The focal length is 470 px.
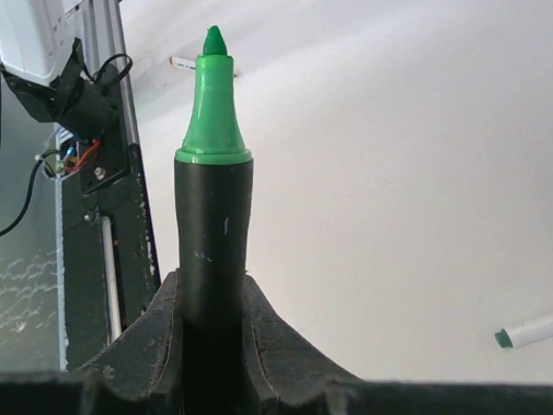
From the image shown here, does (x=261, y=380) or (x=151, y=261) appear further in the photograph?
(x=151, y=261)

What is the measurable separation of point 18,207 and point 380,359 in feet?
1.660

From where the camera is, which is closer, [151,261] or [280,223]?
[280,223]

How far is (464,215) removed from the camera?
1.215 feet

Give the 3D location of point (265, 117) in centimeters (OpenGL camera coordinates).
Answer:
(-1.3, 9.2, -49.3)

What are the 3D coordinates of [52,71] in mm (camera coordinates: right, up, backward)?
(-225, 137, -455)

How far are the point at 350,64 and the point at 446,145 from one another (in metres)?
0.135

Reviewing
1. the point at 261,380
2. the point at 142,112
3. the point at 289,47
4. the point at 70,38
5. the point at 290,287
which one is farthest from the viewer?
the point at 142,112

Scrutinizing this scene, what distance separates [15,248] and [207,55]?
0.574m

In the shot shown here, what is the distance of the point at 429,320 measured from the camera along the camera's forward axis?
1.136ft

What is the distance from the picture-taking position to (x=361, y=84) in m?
0.461

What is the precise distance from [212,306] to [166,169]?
0.441 m

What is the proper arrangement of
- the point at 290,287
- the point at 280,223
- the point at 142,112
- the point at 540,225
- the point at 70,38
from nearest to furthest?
the point at 540,225, the point at 290,287, the point at 280,223, the point at 70,38, the point at 142,112

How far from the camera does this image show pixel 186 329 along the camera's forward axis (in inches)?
4.00

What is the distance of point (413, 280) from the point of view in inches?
14.30

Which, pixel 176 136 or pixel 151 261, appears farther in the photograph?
pixel 176 136

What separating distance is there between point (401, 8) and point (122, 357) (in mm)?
481

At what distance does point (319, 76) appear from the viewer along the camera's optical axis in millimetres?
488

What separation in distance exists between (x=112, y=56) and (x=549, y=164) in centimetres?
51.2

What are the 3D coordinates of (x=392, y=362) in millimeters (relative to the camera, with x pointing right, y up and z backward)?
(82, -111, -343)

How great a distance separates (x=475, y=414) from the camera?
0.035m

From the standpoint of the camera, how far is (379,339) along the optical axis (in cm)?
35.3

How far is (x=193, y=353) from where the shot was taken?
0.100 metres
